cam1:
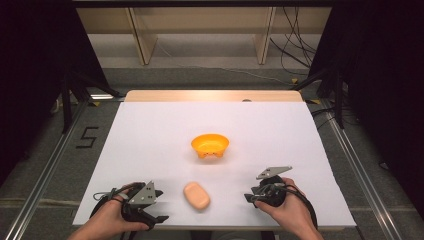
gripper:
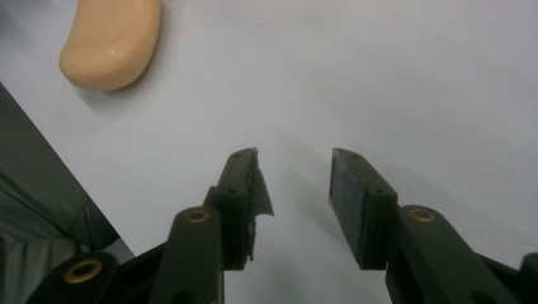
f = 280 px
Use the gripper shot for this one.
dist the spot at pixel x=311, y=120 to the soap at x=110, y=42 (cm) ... 12.3
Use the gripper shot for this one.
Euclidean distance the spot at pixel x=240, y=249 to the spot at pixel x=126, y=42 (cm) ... 14.3
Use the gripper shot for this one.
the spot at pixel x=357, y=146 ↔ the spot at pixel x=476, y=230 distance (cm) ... 6.6
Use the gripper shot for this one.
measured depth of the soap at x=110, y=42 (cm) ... 15.7
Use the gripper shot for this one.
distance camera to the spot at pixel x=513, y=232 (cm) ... 12.4
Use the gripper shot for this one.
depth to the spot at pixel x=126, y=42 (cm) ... 15.7
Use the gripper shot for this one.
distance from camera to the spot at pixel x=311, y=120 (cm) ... 15.4
